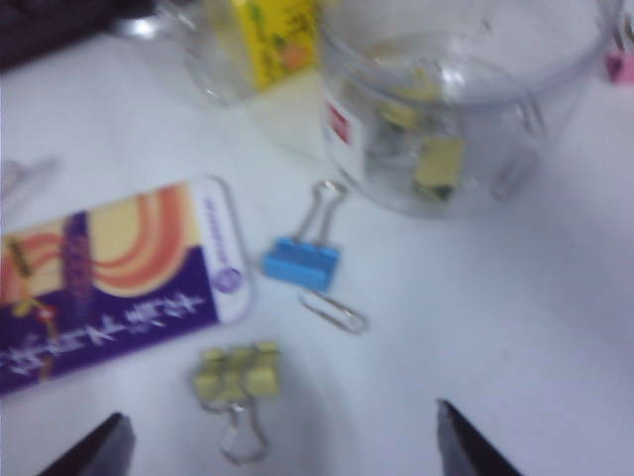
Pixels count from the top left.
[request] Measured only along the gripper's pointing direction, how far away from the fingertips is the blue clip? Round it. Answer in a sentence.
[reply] The axial distance from the jaws to the blue clip is 3 in.
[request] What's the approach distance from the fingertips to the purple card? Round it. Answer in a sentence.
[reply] The forward offset of the purple card from the gripper's fingertips along the gripper's pointing direction is 3 in.
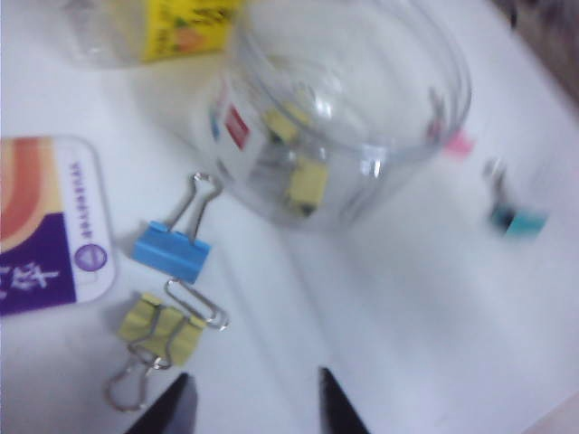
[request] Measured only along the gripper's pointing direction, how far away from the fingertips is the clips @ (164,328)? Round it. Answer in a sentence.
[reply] The axial distance from the jaws to the clips @ (164,328) is 2 in.
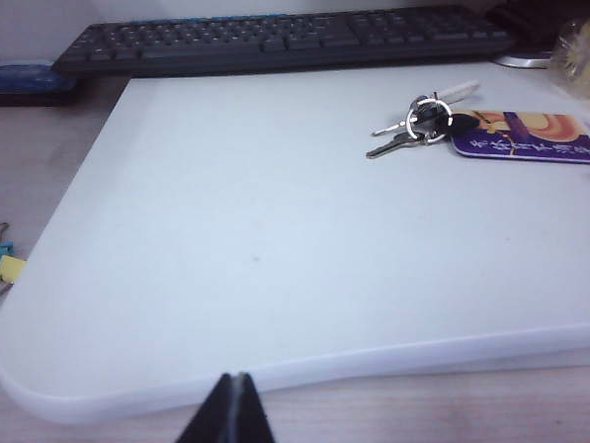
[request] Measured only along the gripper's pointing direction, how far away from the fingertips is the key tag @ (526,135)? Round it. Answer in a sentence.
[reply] The axial distance from the jaws to the key tag @ (526,135) is 10 in.
